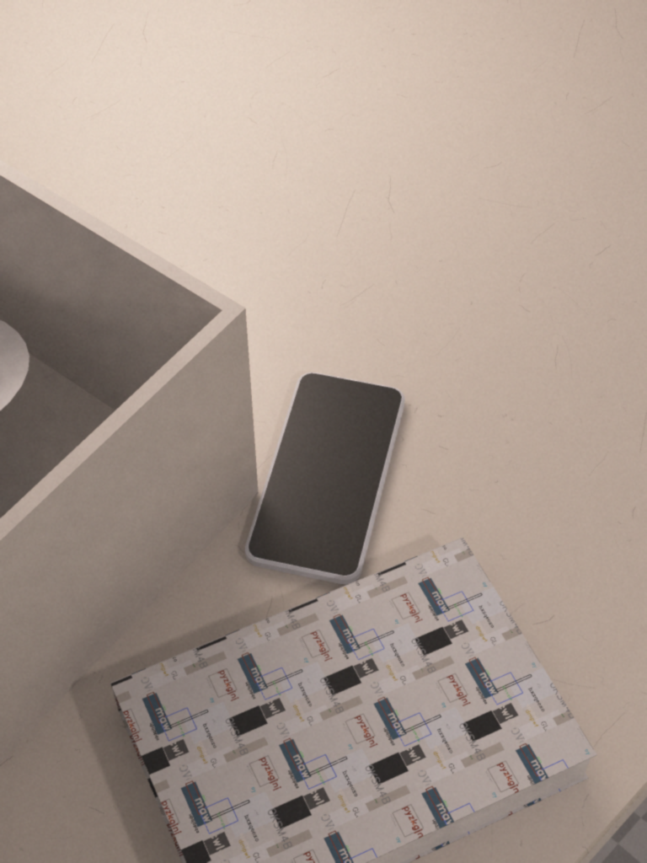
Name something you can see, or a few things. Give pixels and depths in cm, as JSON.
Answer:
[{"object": "phone", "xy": [326, 479], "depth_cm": 87.0}]

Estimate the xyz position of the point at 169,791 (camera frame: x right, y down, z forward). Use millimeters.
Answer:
(-77, 181, 732)

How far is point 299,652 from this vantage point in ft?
2.549

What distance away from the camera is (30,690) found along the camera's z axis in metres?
0.759

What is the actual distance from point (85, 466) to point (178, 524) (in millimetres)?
127

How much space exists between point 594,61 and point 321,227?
10.56 inches

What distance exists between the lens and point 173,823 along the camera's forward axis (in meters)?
0.722

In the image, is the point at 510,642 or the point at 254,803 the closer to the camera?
the point at 254,803

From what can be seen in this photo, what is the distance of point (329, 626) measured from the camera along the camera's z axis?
78.6 centimetres

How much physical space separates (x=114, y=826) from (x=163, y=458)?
0.632 feet

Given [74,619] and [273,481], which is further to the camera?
[273,481]

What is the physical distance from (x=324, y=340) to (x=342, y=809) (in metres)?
0.329

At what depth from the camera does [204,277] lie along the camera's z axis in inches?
38.38

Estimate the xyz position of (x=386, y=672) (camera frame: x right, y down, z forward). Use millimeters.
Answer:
(33, 127, 770)

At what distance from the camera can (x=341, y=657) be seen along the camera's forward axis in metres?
0.775

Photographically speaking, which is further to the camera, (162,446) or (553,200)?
(553,200)

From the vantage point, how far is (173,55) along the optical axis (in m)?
1.107

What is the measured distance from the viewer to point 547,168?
1.035 m
